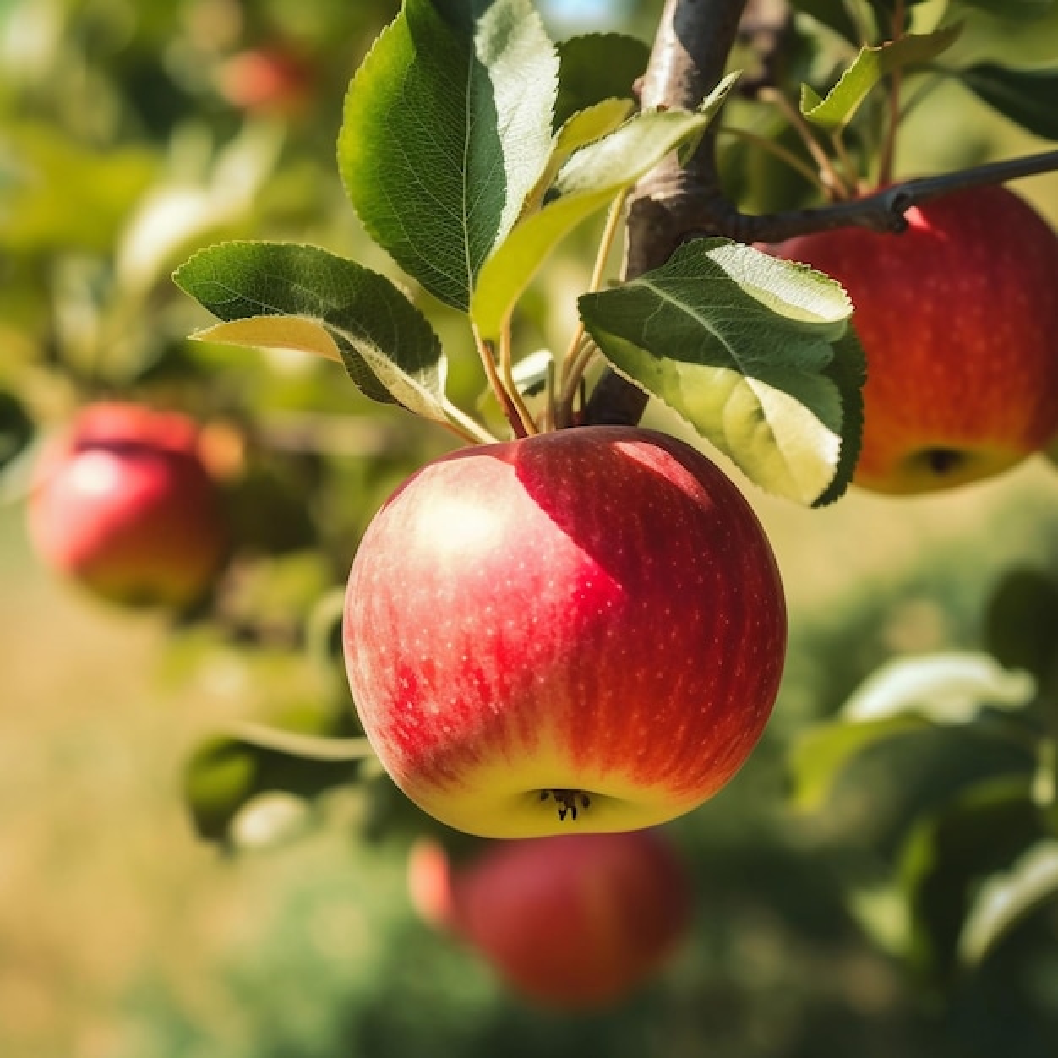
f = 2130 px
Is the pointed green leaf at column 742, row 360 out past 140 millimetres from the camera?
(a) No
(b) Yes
(b)
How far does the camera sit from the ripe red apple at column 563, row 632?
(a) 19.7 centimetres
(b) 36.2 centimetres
(b)
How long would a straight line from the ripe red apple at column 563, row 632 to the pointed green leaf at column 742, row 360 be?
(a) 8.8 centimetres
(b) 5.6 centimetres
(b)
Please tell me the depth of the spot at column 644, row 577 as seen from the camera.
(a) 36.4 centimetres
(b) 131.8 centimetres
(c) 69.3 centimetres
(a)
